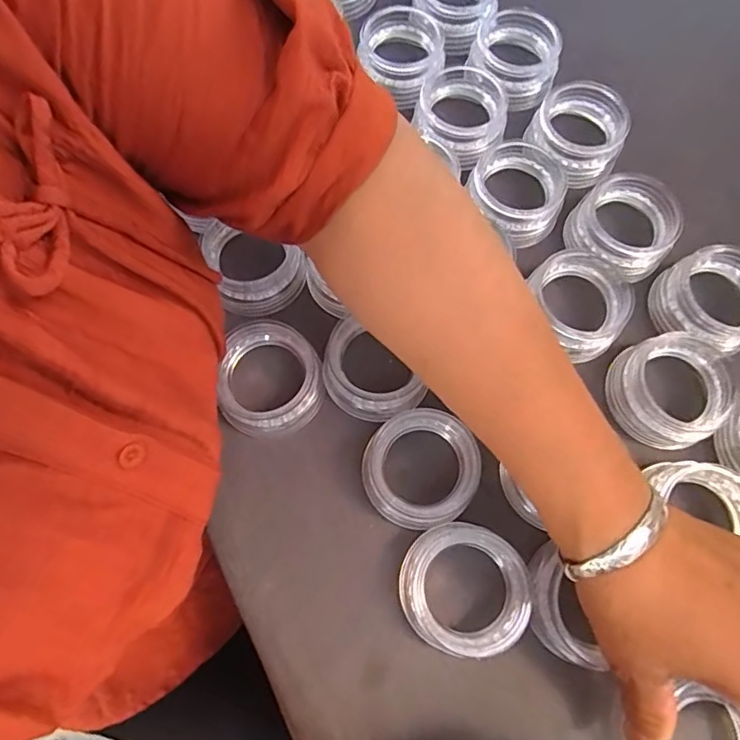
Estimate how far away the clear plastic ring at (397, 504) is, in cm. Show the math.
Opposite edges: (421, 407), (421, 531)
Actual size: about 7.1 cm
Size in pixels = 531 - 407 = 124 px
Focal length: about 530 px
Distance from the camera = focal length * actual size / size in pixels = 530 * 7.1 / 124 = 30.3 cm
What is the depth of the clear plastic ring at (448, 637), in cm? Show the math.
Opposite edges: (464, 522), (464, 658)
Actual size: about 7.3 cm
Size in pixels = 658 - 522 = 136 px
Distance from the camera = focal length * actual size / size in pixels = 530 * 7.3 / 136 = 28.4 cm
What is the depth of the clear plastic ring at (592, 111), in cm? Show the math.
Opposite edges: (554, 158), (618, 94)
Actual size: about 6.4 cm
Size in pixels = sqrt((618 - 554)^2 + (158 - 94)^2) = 91 px
Distance from the camera = focal length * actual size / size in pixels = 530 * 6.4 / 91 = 37.3 cm
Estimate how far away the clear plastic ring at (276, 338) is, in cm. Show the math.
Opposite edges: (267, 319), (267, 434)
Actual size: about 7.0 cm
Size in pixels = 434 - 319 = 115 px
Distance from the camera = focal length * actual size / size in pixels = 530 * 7.0 / 115 = 32.3 cm
